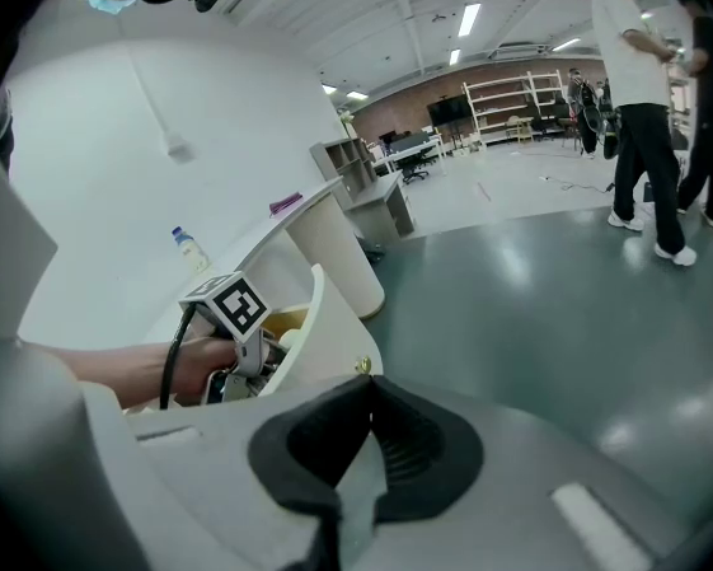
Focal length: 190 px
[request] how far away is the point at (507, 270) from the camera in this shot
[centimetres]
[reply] 92.4 cm
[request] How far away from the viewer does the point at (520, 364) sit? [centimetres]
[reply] 58.2 cm
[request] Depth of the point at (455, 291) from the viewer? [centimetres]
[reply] 101.6 cm
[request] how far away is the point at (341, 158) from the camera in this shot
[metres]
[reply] 1.613 m
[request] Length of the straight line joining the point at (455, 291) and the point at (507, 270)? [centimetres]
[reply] 34.7 cm
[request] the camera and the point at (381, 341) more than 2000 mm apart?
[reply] no
